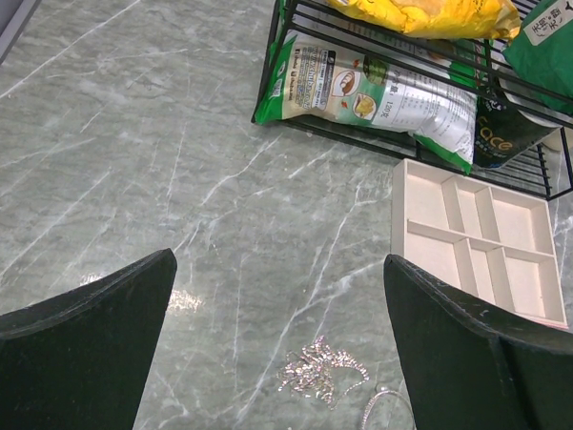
Report the depth difference of the surface at (56,17) with respect to the surface at (404,267). Report lengths in cm. A rough figure will do. Say it as you would aloud.
Answer:
twenty-nine centimetres
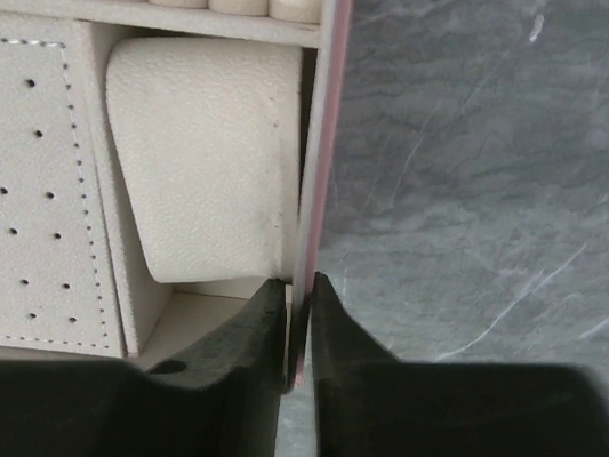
Report the depth difference of the surface at (586,337) with respect to the surface at (53,25). Report lengths in cm. A rough figure will do. Say it as you would aloud.
Answer:
twelve centimetres
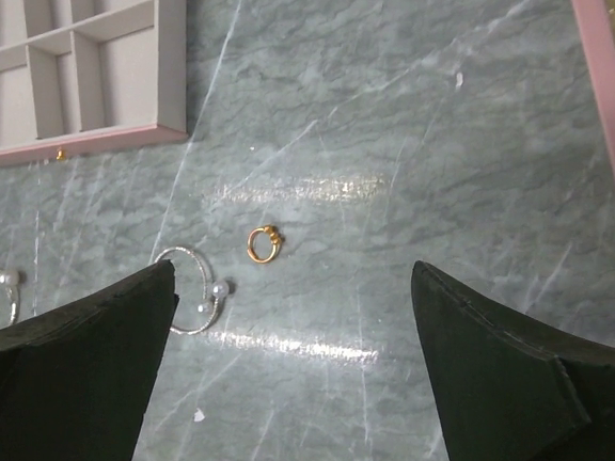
Report the depth difference of the surface at (103,127) with respect to the surface at (293,333). Report lengths in cm. A rough figure will do. Say it as you would aloud.
Answer:
six centimetres
